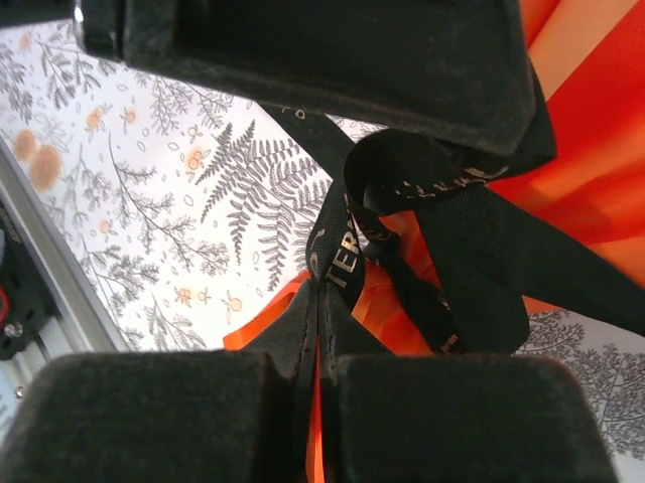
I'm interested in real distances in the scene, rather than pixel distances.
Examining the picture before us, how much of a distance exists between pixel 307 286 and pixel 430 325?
5.6 cm

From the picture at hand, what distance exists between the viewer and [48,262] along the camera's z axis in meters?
0.330

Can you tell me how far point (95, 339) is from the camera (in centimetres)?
30.1

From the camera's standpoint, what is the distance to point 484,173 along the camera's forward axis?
0.333 ft

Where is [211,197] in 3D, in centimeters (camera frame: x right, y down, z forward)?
(-7.8, -2.9, 27.4)

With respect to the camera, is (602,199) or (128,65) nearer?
(128,65)

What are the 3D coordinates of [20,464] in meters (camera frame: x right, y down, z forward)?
(-0.023, 0.017, 0.029)

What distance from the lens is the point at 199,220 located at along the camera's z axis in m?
0.275

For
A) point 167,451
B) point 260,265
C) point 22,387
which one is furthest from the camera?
point 22,387

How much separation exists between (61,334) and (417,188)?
12.49 inches

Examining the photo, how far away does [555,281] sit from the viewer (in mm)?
142

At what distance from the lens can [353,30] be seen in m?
0.065

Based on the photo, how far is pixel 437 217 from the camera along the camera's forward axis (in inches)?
5.66

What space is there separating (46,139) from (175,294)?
8.05 inches

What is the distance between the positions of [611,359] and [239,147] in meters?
0.240

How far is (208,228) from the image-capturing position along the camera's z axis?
27.2 centimetres

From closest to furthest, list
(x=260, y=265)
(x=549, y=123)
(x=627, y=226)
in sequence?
1. (x=549, y=123)
2. (x=627, y=226)
3. (x=260, y=265)

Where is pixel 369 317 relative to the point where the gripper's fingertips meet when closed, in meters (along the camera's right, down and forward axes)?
(0.020, 0.013, 0.013)

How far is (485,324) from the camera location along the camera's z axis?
0.144 meters

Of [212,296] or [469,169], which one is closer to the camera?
[469,169]

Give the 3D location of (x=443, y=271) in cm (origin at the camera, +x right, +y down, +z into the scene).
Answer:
(4.4, 1.2, 14.6)

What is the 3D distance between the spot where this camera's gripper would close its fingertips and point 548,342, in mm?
121

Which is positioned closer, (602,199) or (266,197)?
(602,199)

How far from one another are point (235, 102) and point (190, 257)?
0.112m

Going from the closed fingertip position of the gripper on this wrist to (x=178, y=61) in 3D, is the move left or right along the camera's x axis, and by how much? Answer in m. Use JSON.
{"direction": "left", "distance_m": 0.016}

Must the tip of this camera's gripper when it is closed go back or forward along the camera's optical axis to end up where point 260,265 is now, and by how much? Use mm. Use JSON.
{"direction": "forward", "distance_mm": 104}

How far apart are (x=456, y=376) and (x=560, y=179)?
138mm
